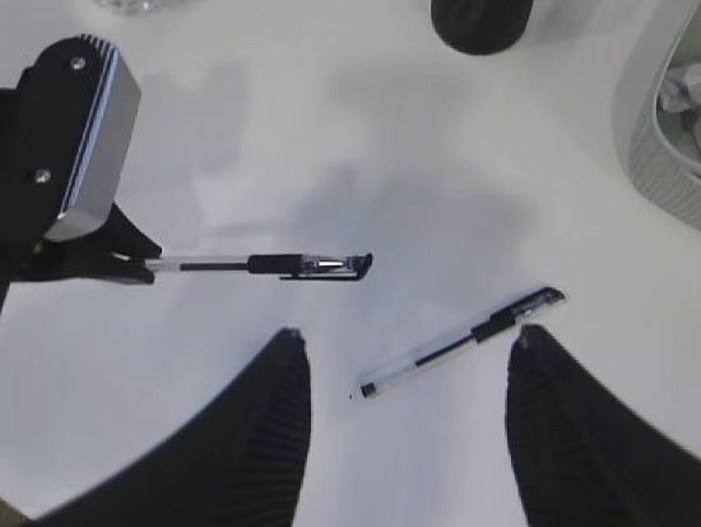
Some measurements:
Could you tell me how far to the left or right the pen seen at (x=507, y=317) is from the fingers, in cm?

right: 7.5

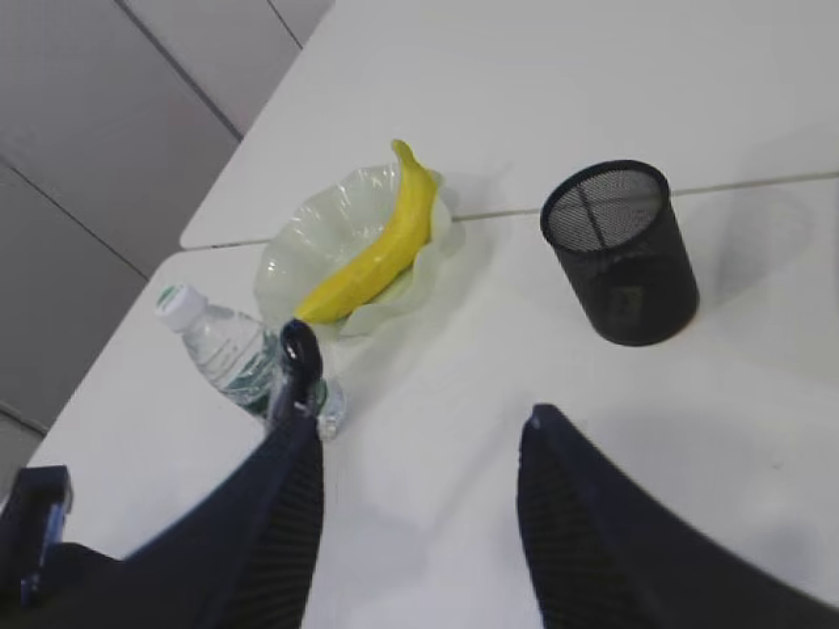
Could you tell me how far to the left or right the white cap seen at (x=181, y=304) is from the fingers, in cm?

left: 15.8

